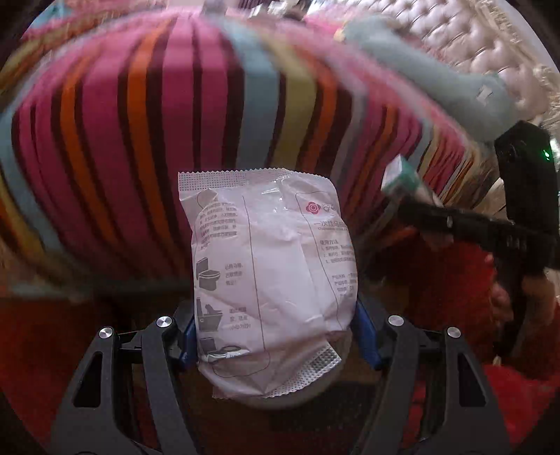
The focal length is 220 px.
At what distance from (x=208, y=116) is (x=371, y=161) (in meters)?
0.222

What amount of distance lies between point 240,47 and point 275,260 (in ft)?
0.663

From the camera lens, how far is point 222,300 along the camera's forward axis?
0.262 ft

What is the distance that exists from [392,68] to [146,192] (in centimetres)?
86.7

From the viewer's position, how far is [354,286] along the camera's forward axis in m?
0.088

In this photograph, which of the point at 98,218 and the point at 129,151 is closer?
the point at 129,151

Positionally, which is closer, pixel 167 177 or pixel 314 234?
pixel 314 234

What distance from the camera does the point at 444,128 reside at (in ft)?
0.939

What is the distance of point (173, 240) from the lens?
0.863 feet

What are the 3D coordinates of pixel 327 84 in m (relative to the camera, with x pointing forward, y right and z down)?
(0.181, 0.049, -0.147)

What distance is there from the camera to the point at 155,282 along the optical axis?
342 mm

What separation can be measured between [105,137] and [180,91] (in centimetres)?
8.0

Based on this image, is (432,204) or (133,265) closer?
(432,204)

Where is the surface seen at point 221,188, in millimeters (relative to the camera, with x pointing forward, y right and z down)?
(106, -29, -20)

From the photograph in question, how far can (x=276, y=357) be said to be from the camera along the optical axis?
0.229 feet

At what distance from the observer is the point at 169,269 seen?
0.319m

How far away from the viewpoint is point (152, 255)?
0.271m

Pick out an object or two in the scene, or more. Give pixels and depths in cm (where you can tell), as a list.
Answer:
- trash bin (280, 403)
- white plastic wrapper (270, 280): 8.2 cm
- bed (196, 116): 15.9 cm
